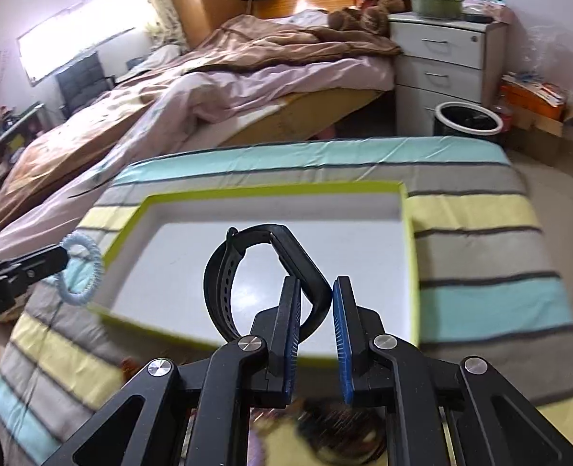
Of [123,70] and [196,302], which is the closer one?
[196,302]

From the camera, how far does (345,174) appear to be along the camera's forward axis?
0.313 metres

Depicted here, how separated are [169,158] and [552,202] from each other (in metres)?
1.232

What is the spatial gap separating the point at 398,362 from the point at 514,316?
0.531 feet

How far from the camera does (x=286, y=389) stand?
0.213 feet

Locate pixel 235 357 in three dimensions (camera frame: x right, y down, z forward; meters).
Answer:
(-0.014, 0.033, 0.072)

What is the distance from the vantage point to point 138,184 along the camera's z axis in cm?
41.5

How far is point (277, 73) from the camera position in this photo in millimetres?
851

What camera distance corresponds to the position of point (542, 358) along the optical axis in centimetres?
12.8

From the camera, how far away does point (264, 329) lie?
0.297 ft

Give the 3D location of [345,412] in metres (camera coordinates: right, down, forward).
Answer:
(0.031, 0.103, 0.144)

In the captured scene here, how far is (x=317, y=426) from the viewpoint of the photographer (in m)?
0.145

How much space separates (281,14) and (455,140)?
208.6 cm

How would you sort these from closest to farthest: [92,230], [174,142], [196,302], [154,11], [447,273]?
[447,273] < [196,302] < [92,230] < [174,142] < [154,11]

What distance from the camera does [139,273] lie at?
27.8 centimetres

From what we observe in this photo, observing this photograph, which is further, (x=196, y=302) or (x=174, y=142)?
(x=174, y=142)

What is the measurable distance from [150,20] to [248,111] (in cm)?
231.9
